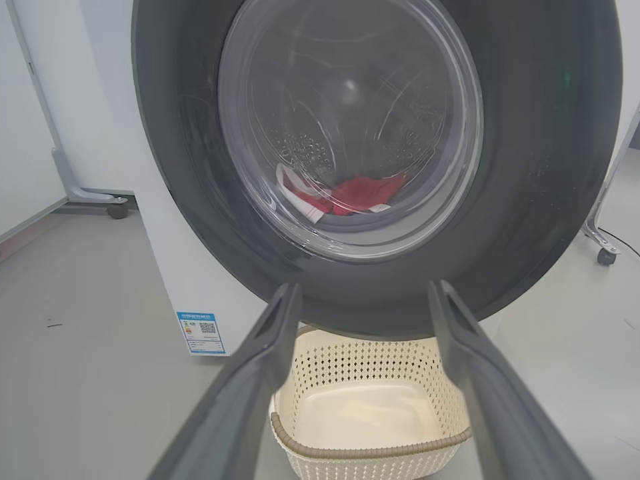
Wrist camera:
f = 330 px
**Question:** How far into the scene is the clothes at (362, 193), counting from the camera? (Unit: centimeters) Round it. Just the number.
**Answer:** 43

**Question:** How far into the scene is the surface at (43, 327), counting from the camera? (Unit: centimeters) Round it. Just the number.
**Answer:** 59

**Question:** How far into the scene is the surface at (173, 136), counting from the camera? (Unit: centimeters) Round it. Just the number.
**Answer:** 32

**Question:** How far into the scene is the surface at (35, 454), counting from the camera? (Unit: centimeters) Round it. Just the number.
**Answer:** 43

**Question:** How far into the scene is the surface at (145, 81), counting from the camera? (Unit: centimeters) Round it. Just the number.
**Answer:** 29

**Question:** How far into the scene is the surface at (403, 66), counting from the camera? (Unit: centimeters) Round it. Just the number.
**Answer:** 34

